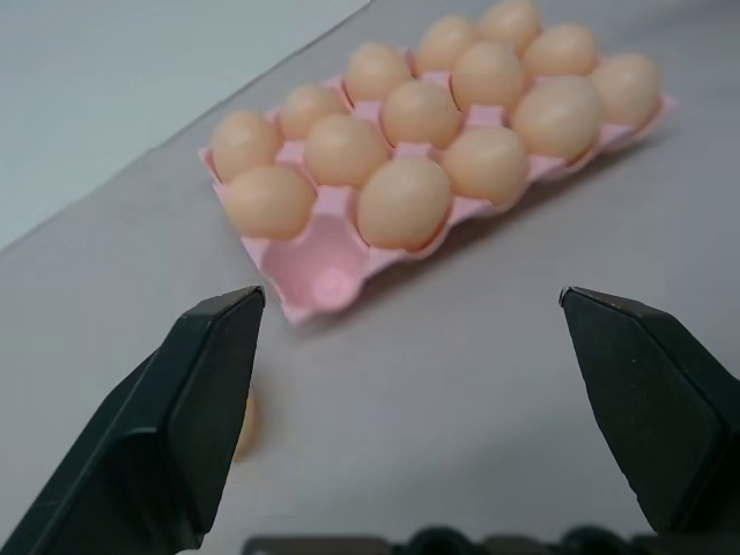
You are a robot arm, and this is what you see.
> Seen from the wrist camera, is moving the light orange-tan egg @ 245,143 toward the tan egg @ 405,199 a move to the right or to the left?
Right
> Would you say the tan egg @ 405,199 is narrower than 2 cm?
Nope
